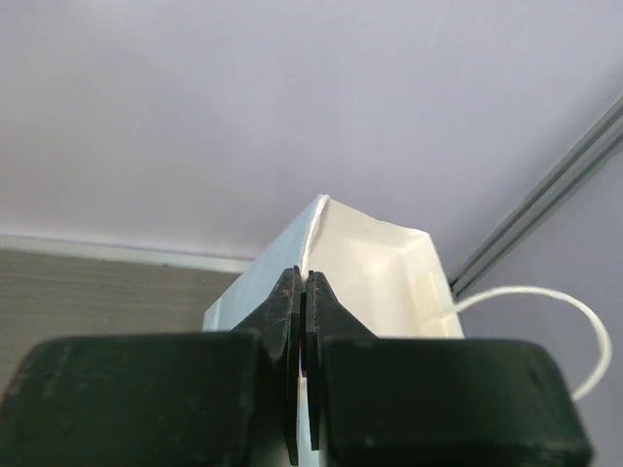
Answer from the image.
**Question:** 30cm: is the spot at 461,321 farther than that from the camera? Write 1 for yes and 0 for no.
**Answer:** 1

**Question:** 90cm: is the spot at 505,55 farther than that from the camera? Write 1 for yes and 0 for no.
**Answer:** 0

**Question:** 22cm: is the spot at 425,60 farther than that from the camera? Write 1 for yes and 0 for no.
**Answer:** 1

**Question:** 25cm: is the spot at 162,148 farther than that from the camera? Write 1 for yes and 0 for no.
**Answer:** 1

